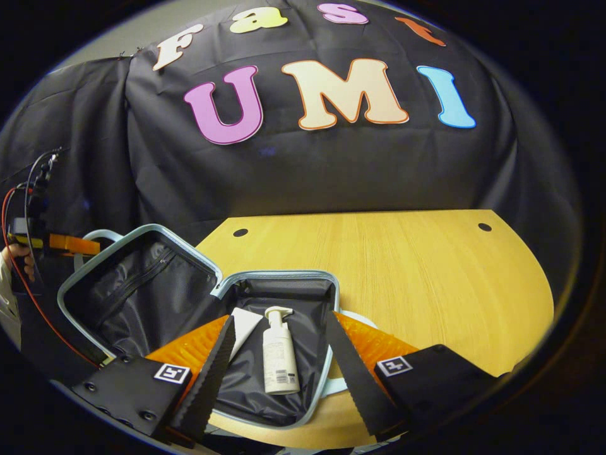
the surface at x=237, y=261 depth value:
54.7 cm
the surface at x=146, y=181 distance to camera:
67.4 cm
true distance the surface at x=146, y=181 to the surface at x=303, y=221:
72.8 cm
range the surface at x=247, y=189 to the surface at x=427, y=184:
66.4 cm
